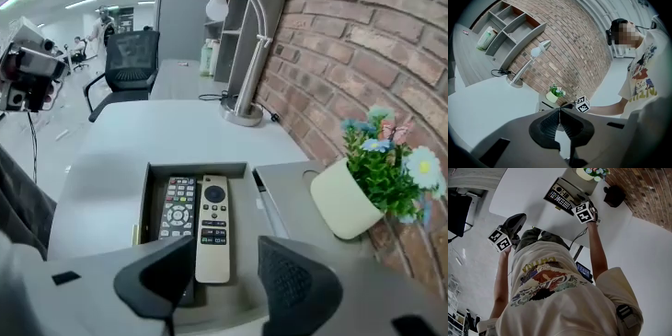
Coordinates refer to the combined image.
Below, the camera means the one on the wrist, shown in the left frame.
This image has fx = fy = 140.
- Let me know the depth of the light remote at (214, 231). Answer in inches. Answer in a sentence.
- From the lens, the light remote at (214, 231) is about 7.1 in away.
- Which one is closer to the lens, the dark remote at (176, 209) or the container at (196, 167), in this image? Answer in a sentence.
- Between the dark remote at (176, 209) and the container at (196, 167), the lens is nearest to the dark remote.
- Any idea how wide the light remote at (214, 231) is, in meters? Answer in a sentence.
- The estimated width of the light remote at (214, 231) is 0.042 m.
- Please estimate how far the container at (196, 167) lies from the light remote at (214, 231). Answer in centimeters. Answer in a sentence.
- The distance of the container at (196, 167) from the light remote at (214, 231) is about 11.0 cm.
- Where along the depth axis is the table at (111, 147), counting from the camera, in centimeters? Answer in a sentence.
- Along the camera's viewing axis, the table at (111, 147) is 26.4 cm out.
